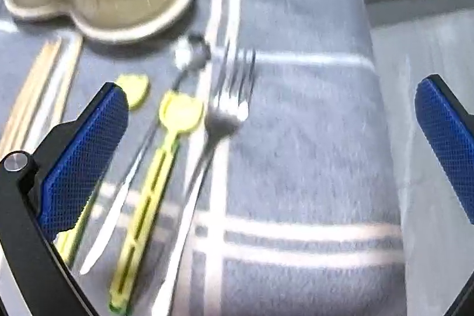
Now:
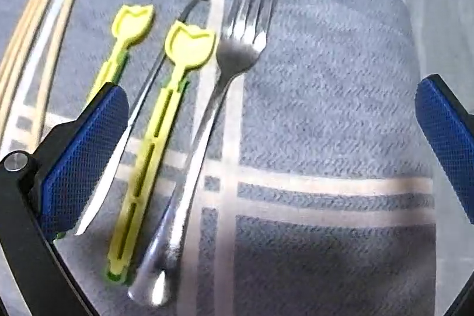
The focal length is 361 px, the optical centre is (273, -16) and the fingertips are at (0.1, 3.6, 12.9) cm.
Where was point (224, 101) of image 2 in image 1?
[212, 161]
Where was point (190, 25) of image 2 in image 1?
[180, 94]
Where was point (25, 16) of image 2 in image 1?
[30, 80]
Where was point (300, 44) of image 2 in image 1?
[278, 111]
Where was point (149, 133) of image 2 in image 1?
[146, 187]
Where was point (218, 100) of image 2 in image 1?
[206, 160]
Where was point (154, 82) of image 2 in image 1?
[150, 144]
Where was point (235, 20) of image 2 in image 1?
[221, 91]
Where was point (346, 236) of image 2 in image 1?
[320, 274]
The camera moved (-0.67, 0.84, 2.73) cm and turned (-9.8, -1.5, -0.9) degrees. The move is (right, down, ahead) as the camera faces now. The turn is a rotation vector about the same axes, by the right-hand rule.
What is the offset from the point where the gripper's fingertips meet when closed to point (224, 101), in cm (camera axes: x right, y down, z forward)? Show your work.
In image 1: (212, 161)
Lens distortion: too large to triangulate
Depth by eye ≈ 16.6 cm
Right of the camera ≈ -2.4 cm
Down from the camera ≈ 5.6 cm
Offset = (right, down, depth) − fingertips = (-2.4, 5.6, 16.6) − (0.1, 3.6, 12.9) = (-2.5, 2.0, 3.7) cm
Would closing now pinch that exact spot? no
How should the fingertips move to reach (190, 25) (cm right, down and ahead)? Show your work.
In image 1: (180, 94)
Lens distortion: small
Corrected for the turn = (180, 94) rotated by (9.8, 1.5, 0.9) degrees = (192, 27)
Disparity in x = 192 − 190 = 2 px, too small to triangulate
Depth by eye ≈ 19.7 cm
Right of the camera ≈ -4.7 cm
Down from the camera ≈ 2.3 cm
Offset = (right, down, depth) − fingertips = (-4.7, 2.3, 19.7) − (0.1, 3.6, 12.9) = (-4.8, -1.3, 6.8) cm
Would closing now pinch that exact spot? no
